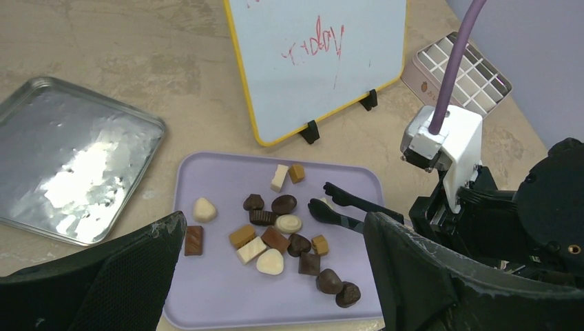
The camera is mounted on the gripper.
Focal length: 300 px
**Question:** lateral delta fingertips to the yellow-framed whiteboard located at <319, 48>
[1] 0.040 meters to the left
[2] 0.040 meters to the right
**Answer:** 2

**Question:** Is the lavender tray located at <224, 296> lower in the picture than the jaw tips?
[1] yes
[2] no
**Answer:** 1

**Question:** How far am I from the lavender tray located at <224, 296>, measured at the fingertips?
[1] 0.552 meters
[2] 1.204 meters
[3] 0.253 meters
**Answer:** 3

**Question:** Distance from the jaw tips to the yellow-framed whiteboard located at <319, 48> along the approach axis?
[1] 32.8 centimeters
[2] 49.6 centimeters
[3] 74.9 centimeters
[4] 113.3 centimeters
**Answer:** 1

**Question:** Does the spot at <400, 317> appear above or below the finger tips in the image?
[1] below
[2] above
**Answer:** 1

